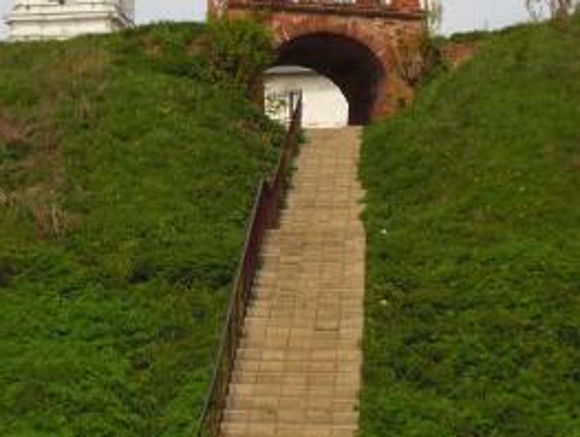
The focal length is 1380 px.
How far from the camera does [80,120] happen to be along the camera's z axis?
75.8 ft

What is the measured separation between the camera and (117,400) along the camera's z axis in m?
14.5

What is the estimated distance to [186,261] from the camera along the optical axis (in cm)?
1792

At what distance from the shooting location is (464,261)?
711 inches

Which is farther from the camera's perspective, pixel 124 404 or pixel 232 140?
pixel 232 140

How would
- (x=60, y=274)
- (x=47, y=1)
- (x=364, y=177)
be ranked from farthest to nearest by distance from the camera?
(x=47, y=1) → (x=364, y=177) → (x=60, y=274)

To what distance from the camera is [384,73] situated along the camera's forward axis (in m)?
27.0

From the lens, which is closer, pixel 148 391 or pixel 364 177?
pixel 148 391

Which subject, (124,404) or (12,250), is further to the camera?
(12,250)

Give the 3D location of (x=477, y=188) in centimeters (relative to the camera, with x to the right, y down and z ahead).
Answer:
(273, -44, 2049)

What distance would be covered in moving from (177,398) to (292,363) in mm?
1738

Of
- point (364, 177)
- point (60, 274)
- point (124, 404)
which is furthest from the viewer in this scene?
point (364, 177)

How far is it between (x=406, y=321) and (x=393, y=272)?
5.29 feet

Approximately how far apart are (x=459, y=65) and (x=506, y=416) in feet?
43.8

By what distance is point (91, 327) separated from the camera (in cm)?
1619

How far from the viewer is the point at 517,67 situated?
24.9 metres

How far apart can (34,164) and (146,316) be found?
5.92 metres

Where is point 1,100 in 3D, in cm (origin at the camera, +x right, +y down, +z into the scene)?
(-505, -207, 2387)

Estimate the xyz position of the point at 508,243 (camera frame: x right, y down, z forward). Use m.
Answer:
(2.84, 0.33, 18.31)

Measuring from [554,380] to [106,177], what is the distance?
8685mm

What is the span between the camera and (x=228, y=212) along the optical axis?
20.2 m

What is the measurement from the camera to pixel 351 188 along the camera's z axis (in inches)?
886

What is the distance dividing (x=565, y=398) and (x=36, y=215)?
834 centimetres
